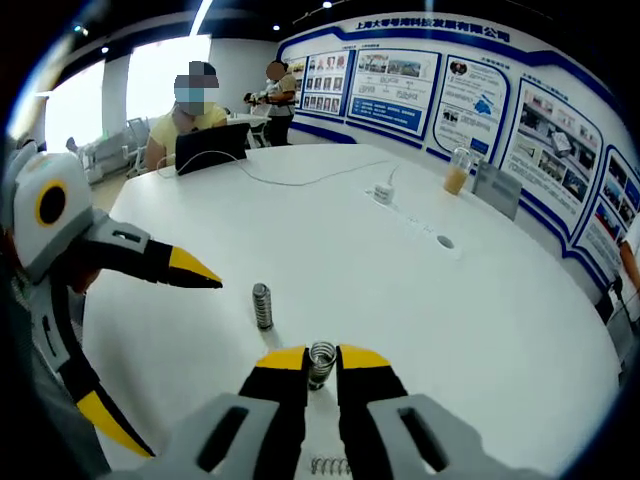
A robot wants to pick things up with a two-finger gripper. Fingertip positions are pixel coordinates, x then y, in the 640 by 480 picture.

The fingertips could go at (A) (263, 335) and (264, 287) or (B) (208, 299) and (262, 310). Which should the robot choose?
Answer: A

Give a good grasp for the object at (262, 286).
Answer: [[235, 303], [294, 314]]

